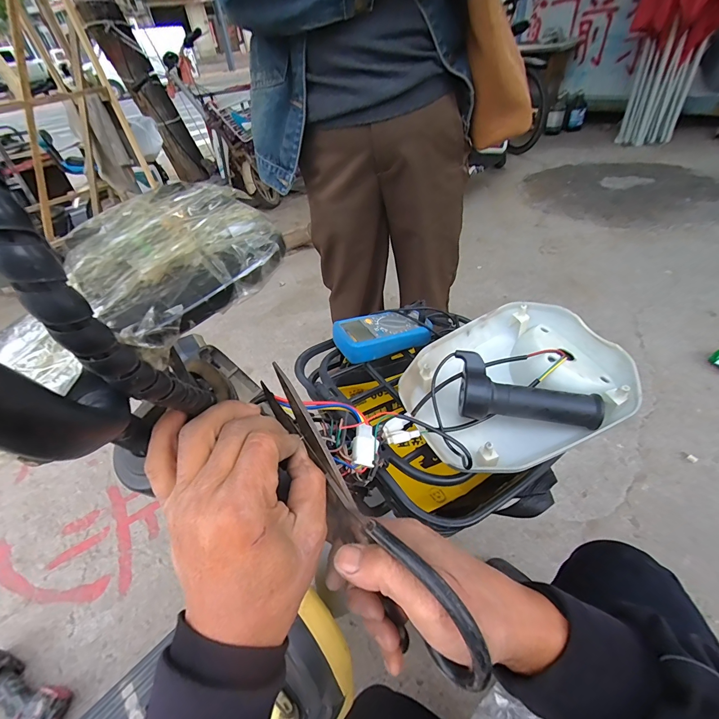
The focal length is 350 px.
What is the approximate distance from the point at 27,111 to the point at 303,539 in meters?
2.151

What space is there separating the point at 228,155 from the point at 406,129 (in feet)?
7.179

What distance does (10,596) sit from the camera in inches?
34.21

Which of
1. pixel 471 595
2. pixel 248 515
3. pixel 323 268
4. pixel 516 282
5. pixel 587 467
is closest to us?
pixel 248 515

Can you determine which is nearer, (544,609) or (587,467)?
(544,609)

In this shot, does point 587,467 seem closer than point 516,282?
Yes

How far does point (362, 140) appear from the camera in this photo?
1.959 ft

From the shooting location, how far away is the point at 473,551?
848 millimetres

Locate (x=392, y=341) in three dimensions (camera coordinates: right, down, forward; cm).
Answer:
(4.4, -2.4, 46.8)

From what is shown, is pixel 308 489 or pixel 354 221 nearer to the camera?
pixel 308 489

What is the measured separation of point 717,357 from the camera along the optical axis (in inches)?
46.68

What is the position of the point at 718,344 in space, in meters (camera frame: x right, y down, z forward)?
(1.311, -0.053, 1.291)

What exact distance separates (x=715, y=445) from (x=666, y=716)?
3.698 feet

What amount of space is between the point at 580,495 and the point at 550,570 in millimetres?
217

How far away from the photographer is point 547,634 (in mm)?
204

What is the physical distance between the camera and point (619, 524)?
0.865 meters

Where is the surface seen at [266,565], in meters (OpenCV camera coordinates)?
(-0.047, 0.105, 0.180)

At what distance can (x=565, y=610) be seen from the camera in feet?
0.715

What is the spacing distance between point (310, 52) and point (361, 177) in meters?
0.189

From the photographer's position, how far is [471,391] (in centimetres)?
36.4

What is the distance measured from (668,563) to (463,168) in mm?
989

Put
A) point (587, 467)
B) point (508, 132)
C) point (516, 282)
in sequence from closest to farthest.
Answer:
1. point (508, 132)
2. point (587, 467)
3. point (516, 282)

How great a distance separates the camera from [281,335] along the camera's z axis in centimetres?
155.0
